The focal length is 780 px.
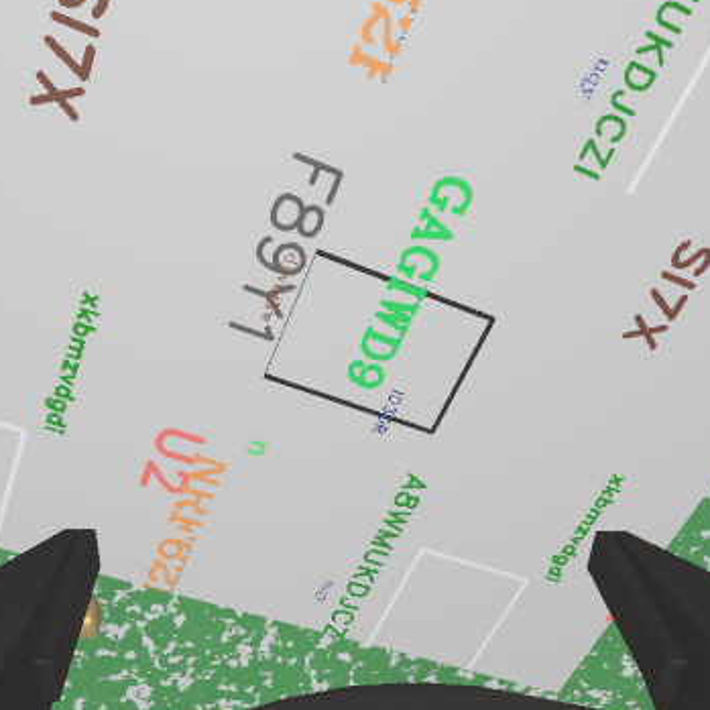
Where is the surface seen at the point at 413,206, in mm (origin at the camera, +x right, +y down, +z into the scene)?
(14, -37, 203)

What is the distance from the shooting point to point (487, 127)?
19.8 centimetres

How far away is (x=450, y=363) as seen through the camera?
22.2 centimetres

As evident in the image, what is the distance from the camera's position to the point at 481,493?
241mm

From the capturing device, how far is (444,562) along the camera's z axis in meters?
0.250

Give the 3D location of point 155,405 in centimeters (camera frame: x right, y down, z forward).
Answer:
(-5.6, 1.4, 21.5)

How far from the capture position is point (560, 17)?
0.191 metres

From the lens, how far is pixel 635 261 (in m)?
0.218

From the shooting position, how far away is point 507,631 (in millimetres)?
265

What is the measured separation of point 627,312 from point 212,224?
0.115m

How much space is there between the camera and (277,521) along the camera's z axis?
0.772 ft

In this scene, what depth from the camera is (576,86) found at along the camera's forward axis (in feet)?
0.648

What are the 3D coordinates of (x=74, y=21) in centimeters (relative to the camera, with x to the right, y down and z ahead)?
(-6.2, -7.3, 17.6)
